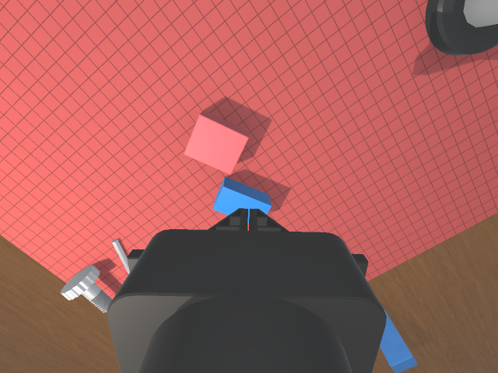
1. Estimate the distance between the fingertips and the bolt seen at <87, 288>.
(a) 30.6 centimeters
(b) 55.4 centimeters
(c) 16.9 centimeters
(a)
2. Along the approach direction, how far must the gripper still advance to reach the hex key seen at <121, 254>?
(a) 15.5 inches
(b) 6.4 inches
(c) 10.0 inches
(b)
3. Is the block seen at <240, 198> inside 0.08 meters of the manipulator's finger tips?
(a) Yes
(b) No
(b)
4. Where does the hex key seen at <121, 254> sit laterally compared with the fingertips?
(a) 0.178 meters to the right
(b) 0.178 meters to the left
(b)
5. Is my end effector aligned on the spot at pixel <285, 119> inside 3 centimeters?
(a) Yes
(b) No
(b)
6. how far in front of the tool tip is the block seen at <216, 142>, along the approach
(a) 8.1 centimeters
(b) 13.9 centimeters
(b)
